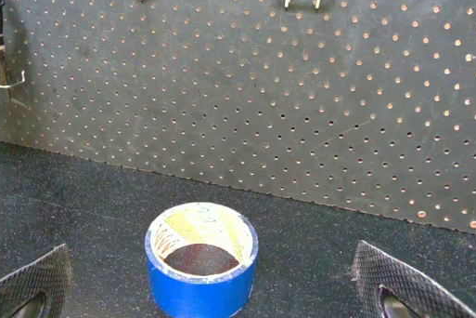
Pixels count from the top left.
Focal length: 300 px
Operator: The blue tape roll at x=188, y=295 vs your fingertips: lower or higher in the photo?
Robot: lower
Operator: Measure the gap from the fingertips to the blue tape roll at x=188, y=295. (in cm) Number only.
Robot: 14.5
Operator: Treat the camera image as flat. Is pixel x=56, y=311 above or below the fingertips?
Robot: below
